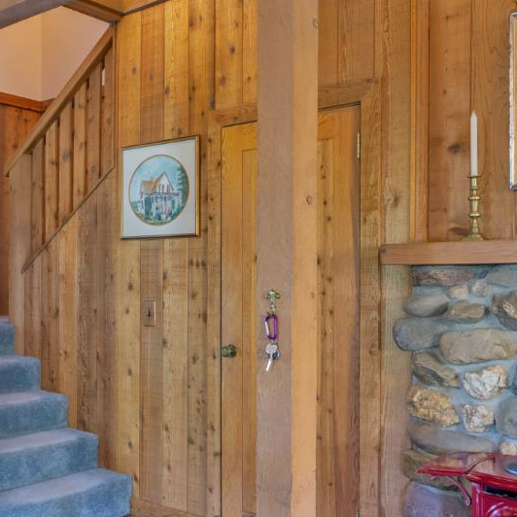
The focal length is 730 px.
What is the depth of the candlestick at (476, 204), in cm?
272.1
